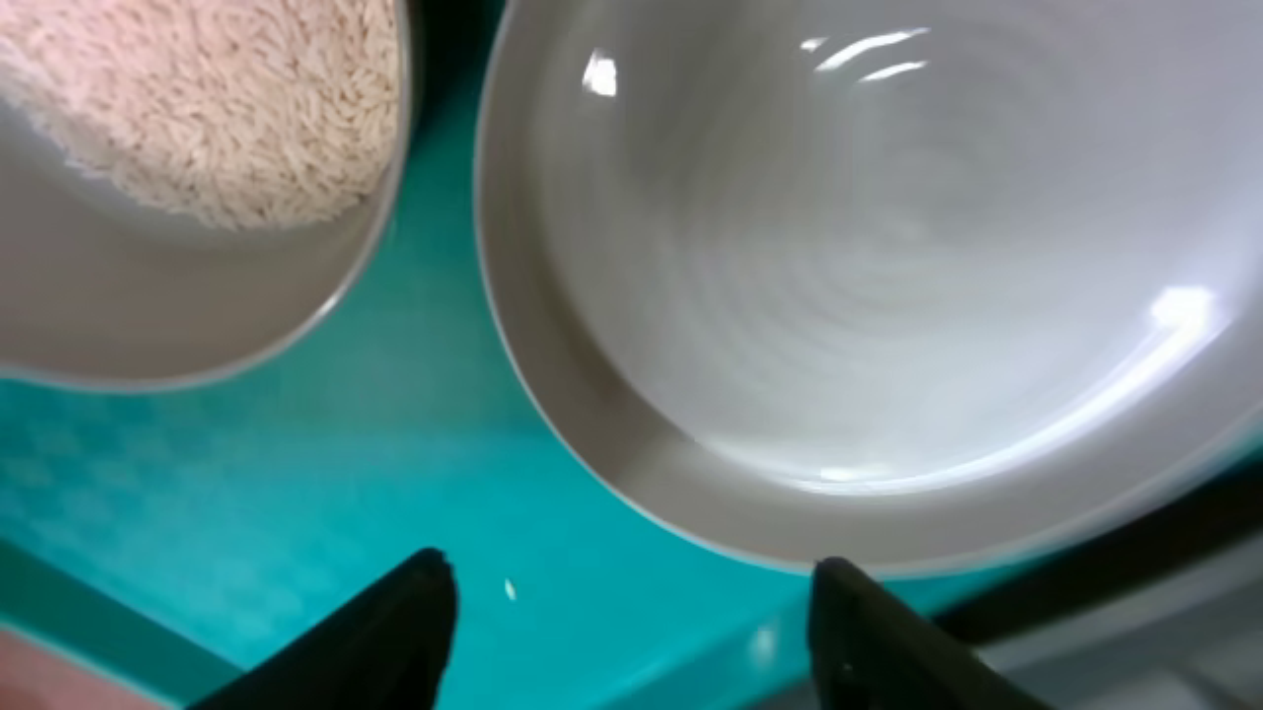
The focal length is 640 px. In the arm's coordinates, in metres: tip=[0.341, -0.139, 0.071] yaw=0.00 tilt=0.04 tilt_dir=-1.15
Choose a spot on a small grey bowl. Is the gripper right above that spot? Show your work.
Small grey bowl: at (143, 306)
Spot straight below the gripper: (626, 355)
Gap right in the image ≈ -0.097 m
Gap up in the image ≈ 0.023 m
Image right, in the arm's axes = (cos(yaw), sin(yaw)) = (cos(0.00), sin(0.00)) = (1.000, 0.000)
Image up, in the arm's axes = (-sin(yaw), cos(yaw)) = (0.000, 1.000)
Move = gap right · image right + gap up · image up = -0.097 · (1.000, 0.000) + 0.023 · (0.000, 1.000) = (-0.097, 0.023) m
Goal = tip + move = (0.341, -0.139) + (-0.097, 0.023) = (0.244, -0.116) m
Distance to move = √((-0.097)² + 0.023²) = 0.100 m
Lined up (within 0.02 m)? 0.100 ≥ 0.02, so no
